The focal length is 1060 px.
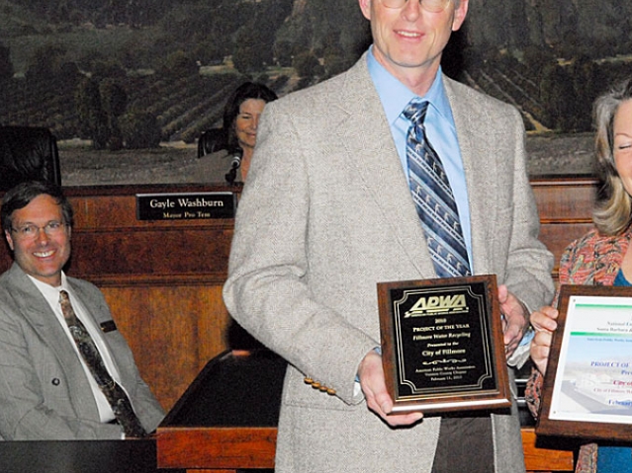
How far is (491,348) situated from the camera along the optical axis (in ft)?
6.12

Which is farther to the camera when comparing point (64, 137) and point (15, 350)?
point (64, 137)

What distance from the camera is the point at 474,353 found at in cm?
187

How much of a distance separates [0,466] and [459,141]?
1511 millimetres

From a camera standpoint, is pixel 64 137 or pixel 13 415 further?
pixel 64 137

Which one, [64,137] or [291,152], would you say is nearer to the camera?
[291,152]

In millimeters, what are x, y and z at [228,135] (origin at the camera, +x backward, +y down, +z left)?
(-6062, -576, 495)

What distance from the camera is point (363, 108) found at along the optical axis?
2.01 m

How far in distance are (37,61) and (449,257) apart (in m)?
7.34

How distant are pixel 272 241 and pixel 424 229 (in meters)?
0.29

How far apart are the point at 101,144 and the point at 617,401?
23.4ft

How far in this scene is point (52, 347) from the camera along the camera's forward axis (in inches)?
145

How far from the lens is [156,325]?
455cm

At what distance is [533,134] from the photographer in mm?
8074

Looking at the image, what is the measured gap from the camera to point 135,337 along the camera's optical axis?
4.55 meters

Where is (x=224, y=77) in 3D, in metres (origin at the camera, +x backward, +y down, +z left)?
(-8.48, -1.27, 0.73)

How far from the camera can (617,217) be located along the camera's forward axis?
2224mm

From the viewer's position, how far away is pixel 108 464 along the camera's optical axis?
2.75 m

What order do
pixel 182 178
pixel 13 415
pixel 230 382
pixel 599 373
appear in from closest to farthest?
pixel 599 373
pixel 230 382
pixel 13 415
pixel 182 178

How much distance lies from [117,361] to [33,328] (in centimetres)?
35

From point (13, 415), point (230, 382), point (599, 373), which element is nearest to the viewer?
point (599, 373)

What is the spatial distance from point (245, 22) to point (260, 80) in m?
0.50

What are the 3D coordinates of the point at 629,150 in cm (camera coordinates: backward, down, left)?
(-210, -17, -63)
